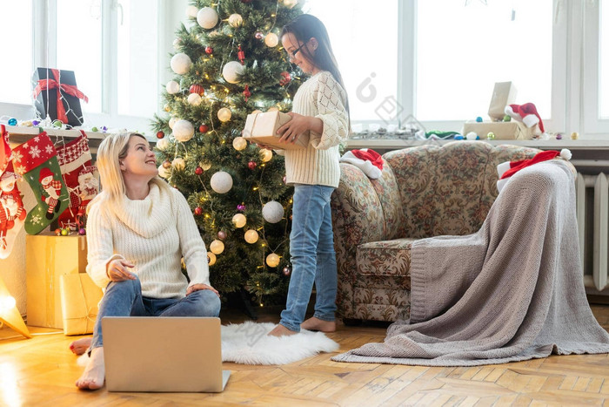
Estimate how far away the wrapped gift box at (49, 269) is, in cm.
285.4
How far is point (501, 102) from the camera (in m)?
3.518
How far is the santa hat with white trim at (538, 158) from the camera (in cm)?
274.2
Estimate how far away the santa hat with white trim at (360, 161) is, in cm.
305.9
